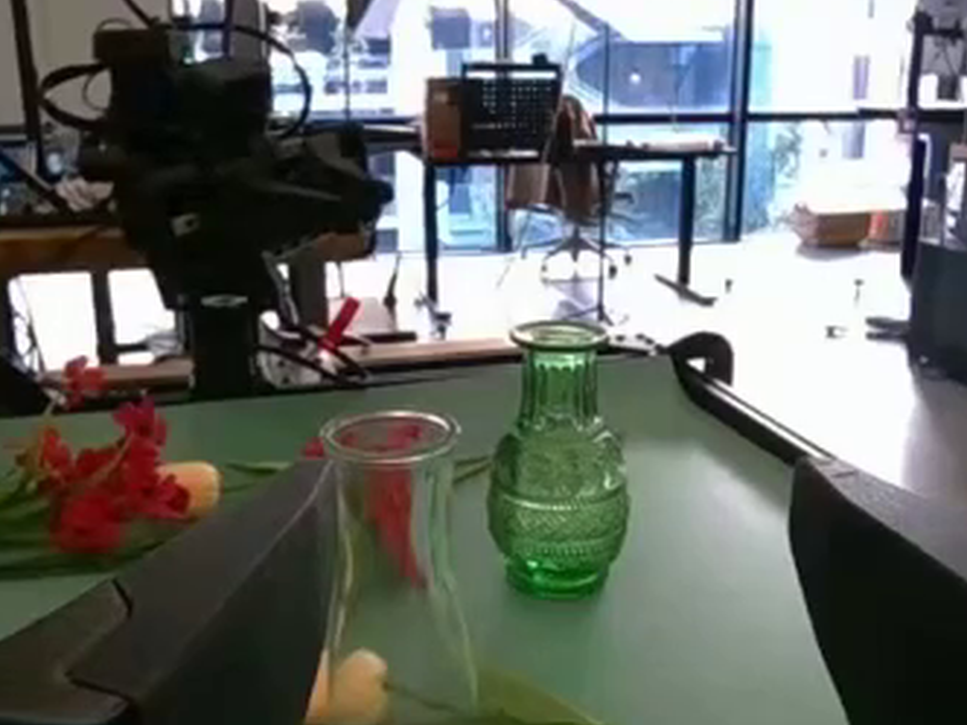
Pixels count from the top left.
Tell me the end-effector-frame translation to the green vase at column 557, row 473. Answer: Right: 0.016 m, down: 0.161 m, forward: 0.311 m.
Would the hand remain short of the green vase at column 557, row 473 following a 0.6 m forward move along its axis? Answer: No.
